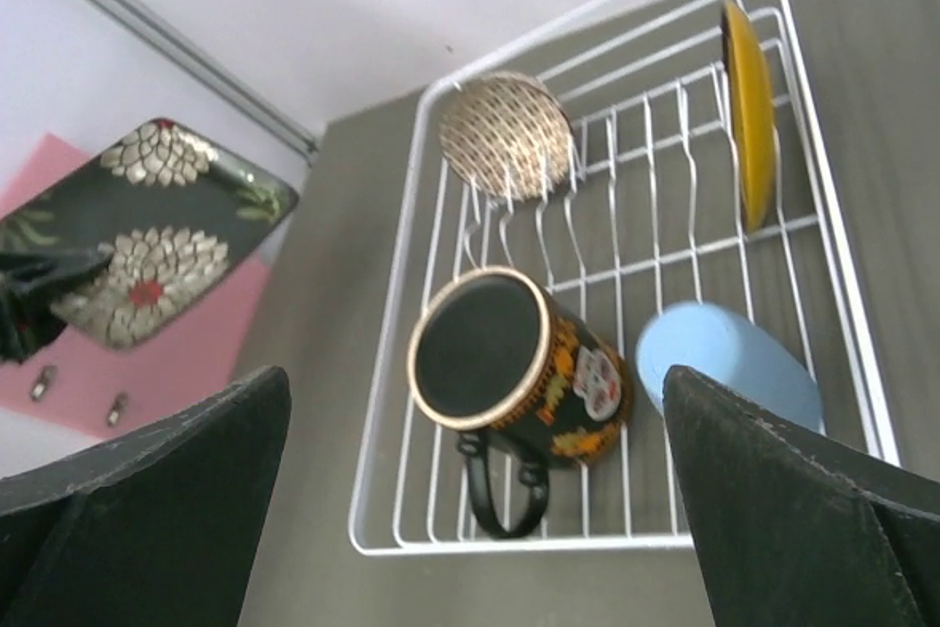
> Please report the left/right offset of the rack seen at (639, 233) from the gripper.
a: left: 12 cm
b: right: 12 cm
b
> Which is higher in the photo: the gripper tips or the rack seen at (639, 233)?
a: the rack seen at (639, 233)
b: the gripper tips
a
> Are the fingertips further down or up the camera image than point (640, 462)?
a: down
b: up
b
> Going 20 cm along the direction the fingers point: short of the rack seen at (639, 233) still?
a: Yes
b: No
a
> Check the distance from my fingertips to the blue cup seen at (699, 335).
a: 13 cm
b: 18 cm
b
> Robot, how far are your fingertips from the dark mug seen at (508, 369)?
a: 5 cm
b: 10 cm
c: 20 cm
c
